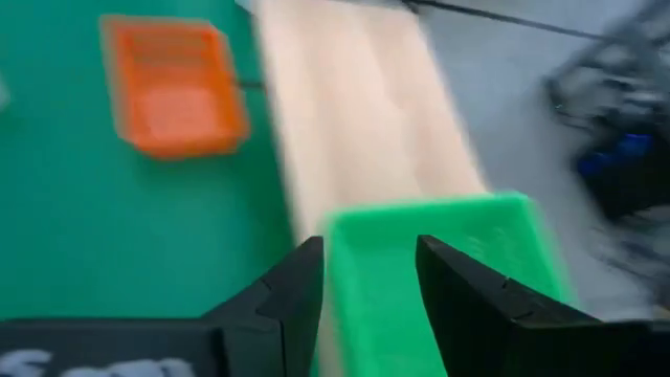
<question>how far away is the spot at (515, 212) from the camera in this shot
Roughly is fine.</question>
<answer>Approximately 25 cm</answer>
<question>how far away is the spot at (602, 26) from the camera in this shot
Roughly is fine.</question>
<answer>Approximately 314 cm</answer>
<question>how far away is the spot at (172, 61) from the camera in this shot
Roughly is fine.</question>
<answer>Approximately 41 cm</answer>
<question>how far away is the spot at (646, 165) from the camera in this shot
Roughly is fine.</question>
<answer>Approximately 192 cm</answer>
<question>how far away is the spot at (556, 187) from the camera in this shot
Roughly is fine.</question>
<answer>Approximately 208 cm</answer>
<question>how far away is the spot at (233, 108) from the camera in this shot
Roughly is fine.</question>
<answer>Approximately 39 cm</answer>
